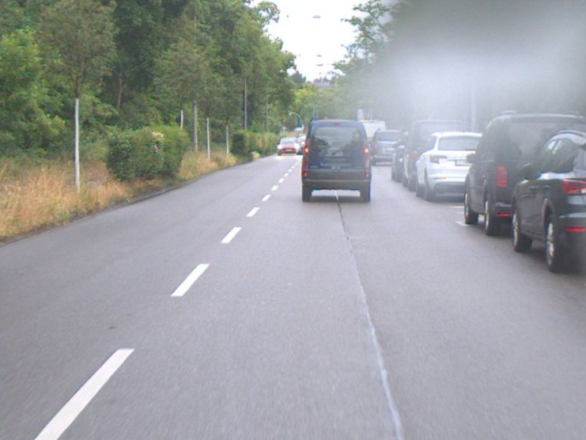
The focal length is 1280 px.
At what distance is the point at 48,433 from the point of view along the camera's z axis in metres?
6.67

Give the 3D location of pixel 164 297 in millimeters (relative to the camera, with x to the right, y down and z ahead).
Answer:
(-1185, 677, 12041)

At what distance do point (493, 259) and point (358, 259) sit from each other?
170 cm

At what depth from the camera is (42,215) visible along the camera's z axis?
22.4 m

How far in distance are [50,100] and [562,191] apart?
36379 millimetres

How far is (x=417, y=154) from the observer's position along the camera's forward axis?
35.7m

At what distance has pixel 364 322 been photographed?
10347mm

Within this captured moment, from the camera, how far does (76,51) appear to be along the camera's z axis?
28.0m

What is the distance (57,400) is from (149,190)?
2845 centimetres

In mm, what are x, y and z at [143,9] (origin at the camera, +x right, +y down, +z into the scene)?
(-7667, -10272, 65346)

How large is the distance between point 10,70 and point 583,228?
36837 mm

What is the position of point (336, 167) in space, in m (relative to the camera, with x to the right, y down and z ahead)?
(0.99, -1.14, 28.78)

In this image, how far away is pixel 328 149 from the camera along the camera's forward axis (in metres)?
28.7

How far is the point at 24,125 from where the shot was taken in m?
45.3

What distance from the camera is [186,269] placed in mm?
14630

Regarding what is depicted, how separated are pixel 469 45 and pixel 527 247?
4889 centimetres

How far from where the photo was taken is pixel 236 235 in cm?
1964
